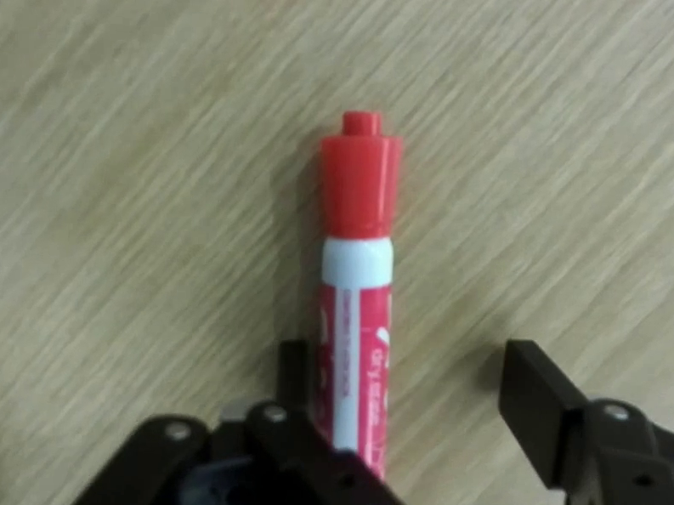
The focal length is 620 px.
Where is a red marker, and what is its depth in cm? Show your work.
Position in the image: (360, 154)
Edge pixels: (321, 293), (390, 294)
Size in the image = √((390 − 321)² + (294 − 293)²) = 69 px
Real size ≈ 1.6 cm
Depth = focal length × real size ÷ size in the image = 620 × 1.6 ÷ 69 = 14.4 cm
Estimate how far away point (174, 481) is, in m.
0.10
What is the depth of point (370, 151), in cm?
13.6
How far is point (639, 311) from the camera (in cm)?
16.5
